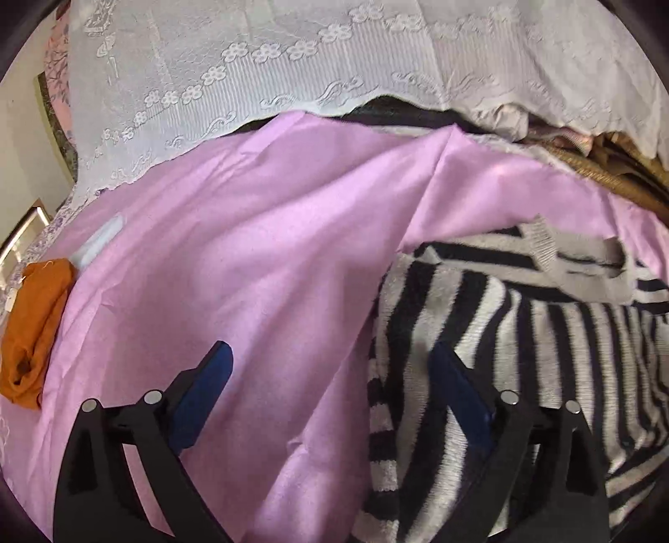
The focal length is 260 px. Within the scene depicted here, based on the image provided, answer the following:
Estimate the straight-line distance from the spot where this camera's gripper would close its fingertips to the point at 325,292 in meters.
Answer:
0.051

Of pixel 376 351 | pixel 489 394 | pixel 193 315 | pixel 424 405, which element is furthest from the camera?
pixel 193 315

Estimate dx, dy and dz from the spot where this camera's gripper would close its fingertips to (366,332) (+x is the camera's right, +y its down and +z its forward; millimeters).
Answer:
(20, -2, 17)

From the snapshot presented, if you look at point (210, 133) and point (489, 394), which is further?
point (210, 133)

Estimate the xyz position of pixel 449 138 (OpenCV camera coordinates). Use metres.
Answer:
(0.139, -0.164, 0.252)

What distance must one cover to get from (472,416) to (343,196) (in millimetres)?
206

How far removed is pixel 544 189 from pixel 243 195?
335 mm

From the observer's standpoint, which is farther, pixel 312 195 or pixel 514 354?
pixel 312 195

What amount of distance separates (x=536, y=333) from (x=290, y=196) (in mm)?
233

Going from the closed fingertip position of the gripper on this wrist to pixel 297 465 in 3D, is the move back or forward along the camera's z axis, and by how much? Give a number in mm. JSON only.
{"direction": "back", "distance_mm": 28}

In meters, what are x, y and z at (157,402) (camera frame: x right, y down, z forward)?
(-0.058, 0.042, 0.063)

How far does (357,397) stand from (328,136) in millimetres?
314

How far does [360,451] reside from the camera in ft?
0.344

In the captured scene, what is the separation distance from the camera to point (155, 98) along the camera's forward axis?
346 mm

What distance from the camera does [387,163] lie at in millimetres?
251

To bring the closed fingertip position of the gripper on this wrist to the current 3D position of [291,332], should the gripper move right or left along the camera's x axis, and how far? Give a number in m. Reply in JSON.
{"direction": "left", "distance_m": 0.025}

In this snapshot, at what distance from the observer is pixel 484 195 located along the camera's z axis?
215 mm

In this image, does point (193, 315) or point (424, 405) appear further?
point (193, 315)

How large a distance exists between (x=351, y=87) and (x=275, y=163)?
0.212 metres

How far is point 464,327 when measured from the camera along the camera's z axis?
5.00 inches

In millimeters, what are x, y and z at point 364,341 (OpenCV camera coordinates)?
(18, 37, 144)

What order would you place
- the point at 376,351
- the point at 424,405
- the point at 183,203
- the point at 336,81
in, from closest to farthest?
1. the point at 424,405
2. the point at 376,351
3. the point at 183,203
4. the point at 336,81

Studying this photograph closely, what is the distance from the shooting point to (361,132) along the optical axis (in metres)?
0.312

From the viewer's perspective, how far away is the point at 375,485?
0.287ft

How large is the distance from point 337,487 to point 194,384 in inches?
3.29

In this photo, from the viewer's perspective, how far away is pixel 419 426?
9.9cm

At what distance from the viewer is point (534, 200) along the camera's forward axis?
20.0 cm
